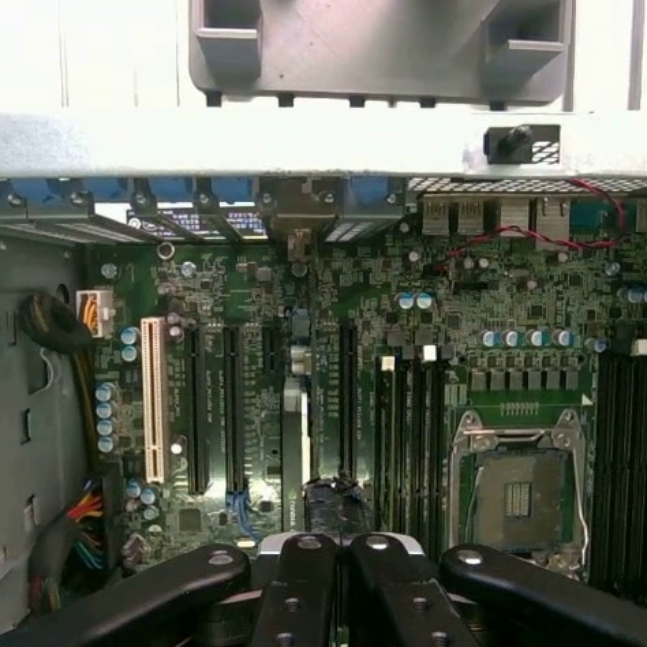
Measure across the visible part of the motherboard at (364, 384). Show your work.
Physical size: about 27.6 cm
Edges: (97, 380), (600, 388)
Apparent size = sqrt((600 - 97)^2 + (388 - 380)^2) = 503 px
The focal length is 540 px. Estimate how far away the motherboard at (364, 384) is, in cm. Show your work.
Distance from the camera = focal length * physical size / apparent size = 540 * 27.6 / 503 = 29.6 cm
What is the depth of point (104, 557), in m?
0.27
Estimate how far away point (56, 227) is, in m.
0.20
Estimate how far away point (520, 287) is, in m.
0.29
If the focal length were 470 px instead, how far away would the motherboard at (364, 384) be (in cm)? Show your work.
Distance from the camera = focal length * physical size / apparent size = 470 * 27.6 / 503 = 25.8 cm
